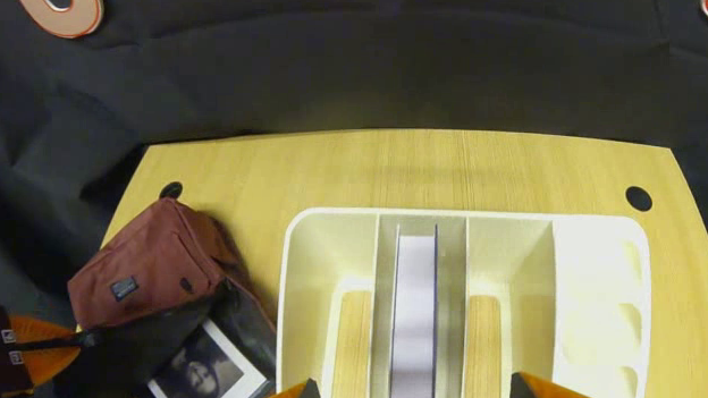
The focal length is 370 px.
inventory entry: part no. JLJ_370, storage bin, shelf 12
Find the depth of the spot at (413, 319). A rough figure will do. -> Around 0.22 meters.
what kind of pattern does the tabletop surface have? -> it has a light, fine wood grain pattern.
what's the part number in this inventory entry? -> JLJ_370
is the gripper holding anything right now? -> doesn't look like it's holding anything
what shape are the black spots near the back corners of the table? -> round
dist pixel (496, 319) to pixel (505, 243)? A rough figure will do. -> Around 0.14 meters.
